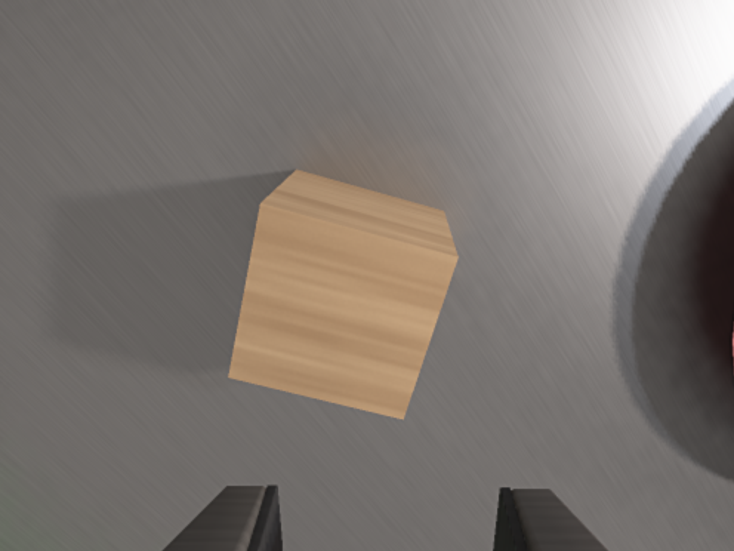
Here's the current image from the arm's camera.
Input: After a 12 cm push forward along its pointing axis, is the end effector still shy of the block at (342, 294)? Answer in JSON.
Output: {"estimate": false}
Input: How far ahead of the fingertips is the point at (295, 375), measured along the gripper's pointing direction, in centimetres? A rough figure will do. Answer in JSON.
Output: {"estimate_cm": 6}
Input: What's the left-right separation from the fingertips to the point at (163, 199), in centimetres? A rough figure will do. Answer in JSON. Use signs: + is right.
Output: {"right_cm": -8}
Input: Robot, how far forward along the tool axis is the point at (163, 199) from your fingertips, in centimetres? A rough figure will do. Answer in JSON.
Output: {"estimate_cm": 11}
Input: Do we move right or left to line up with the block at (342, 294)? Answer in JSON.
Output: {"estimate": "left"}
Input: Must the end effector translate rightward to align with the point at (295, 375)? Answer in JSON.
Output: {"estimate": false}
